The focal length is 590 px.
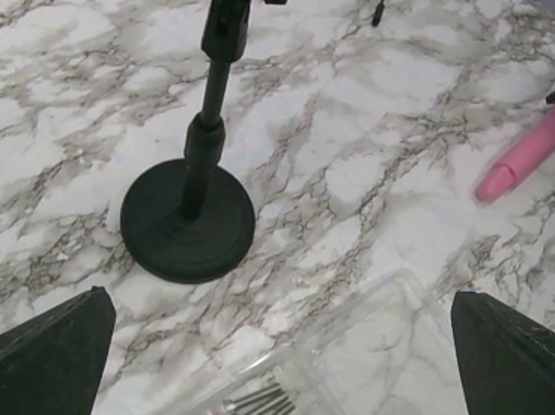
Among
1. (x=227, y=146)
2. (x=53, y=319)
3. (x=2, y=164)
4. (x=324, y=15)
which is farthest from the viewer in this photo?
(x=324, y=15)

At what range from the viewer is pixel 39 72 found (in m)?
0.532

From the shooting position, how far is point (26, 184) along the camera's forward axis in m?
0.484

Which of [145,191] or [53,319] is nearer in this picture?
[53,319]

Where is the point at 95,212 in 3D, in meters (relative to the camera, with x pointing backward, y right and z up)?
(-0.486, -0.147, -0.005)

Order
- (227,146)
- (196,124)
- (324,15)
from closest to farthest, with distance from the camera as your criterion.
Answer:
1. (196,124)
2. (227,146)
3. (324,15)

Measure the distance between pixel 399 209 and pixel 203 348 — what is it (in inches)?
8.81

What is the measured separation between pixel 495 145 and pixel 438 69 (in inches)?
4.10

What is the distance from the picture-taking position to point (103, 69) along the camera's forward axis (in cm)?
54.7

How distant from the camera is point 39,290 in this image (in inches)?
17.70

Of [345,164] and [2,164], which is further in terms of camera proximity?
[345,164]

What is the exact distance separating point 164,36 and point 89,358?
0.490 meters

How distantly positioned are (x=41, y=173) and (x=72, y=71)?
0.106 meters

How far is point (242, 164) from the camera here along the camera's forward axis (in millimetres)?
536

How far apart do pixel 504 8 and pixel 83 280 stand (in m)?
0.579

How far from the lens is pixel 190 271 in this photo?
0.470 metres

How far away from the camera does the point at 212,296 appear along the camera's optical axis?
18.76 inches

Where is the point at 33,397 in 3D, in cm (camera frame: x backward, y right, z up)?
(-10.7, -4.4, -3.5)

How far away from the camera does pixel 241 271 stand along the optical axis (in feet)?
1.610

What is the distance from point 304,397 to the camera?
0.454 m

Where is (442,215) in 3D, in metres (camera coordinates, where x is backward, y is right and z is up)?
(-0.560, 0.160, -0.008)

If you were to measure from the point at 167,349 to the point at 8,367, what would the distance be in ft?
1.193

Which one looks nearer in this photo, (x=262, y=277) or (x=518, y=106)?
(x=262, y=277)
